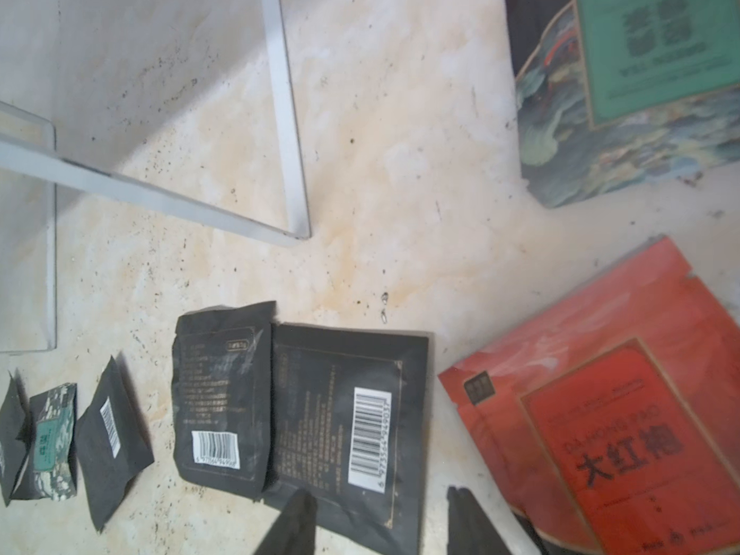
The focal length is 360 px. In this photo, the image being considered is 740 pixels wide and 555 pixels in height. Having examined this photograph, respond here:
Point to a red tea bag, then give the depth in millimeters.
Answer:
[625, 422], 92 millimeters

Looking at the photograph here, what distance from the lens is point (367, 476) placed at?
0.447ft

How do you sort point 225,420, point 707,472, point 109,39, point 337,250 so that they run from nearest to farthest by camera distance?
1. point 707,472
2. point 337,250
3. point 225,420
4. point 109,39

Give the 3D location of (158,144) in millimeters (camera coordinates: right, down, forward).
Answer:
(-138, -80, 243)

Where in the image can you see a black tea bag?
(349, 422)

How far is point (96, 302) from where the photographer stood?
0.270 metres

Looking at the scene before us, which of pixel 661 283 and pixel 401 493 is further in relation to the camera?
pixel 401 493

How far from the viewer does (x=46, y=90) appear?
0.357 meters

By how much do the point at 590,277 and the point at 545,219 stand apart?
21 millimetres

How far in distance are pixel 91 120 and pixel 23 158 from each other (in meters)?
0.261

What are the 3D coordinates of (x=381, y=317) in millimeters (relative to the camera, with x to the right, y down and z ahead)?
(5, 15, 141)

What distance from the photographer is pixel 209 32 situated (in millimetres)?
223

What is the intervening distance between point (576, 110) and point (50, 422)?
389 millimetres

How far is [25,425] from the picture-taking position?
311 mm

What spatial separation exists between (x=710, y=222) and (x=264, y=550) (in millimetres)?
129

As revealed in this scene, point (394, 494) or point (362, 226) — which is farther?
point (362, 226)

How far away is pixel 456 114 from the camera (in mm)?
133

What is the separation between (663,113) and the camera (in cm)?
9.5

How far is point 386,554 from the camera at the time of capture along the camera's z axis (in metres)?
0.127
